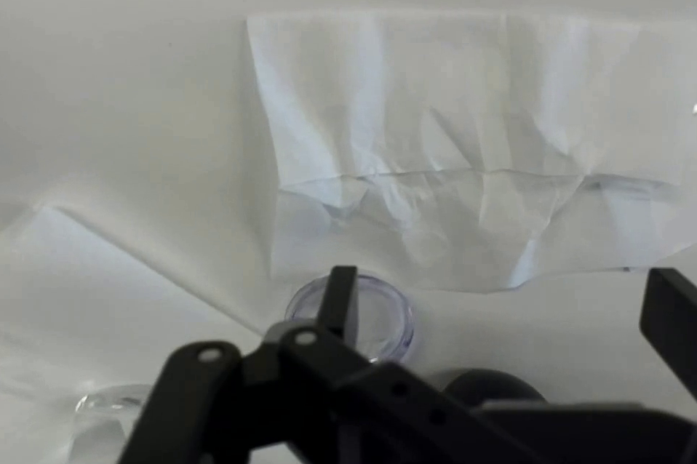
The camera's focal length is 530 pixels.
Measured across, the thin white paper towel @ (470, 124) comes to 16 centimeters.
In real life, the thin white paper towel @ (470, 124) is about 22 centimeters long.
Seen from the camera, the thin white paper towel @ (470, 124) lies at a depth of 28 centimeters.
